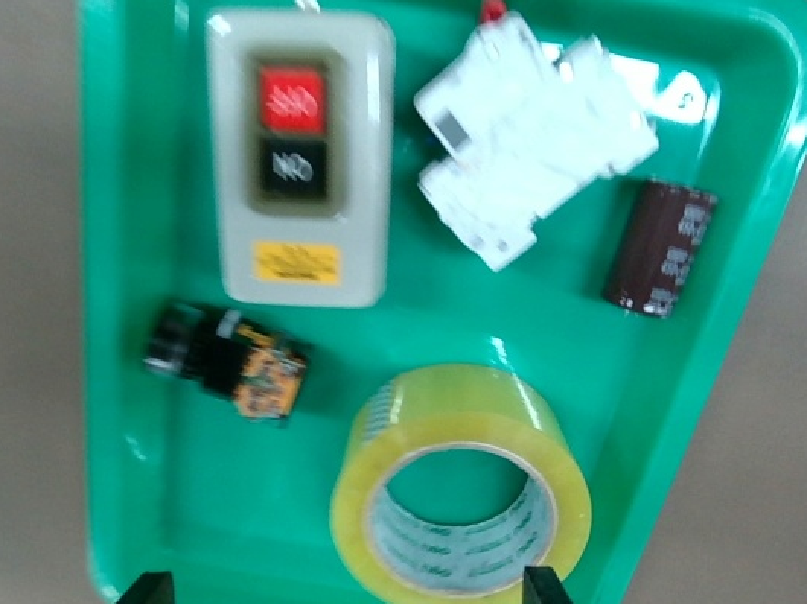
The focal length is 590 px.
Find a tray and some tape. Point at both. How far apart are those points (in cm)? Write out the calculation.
Tray: pixel (209, 496), depth ≈ 31.1 cm
Tape: pixel (439, 571), depth ≈ 28.2 cm
Difference in the image plane ≈ 12.3 cm
Depth difference = 31.1 − 28.2 = 2.9 cm
Total distance = √(difference in the image plane² + depth difference²) = √(12.3² + 2.9²) = 12.6 cm
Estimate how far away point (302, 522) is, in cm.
31.6
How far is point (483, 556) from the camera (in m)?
0.289
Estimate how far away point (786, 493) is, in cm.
29.7
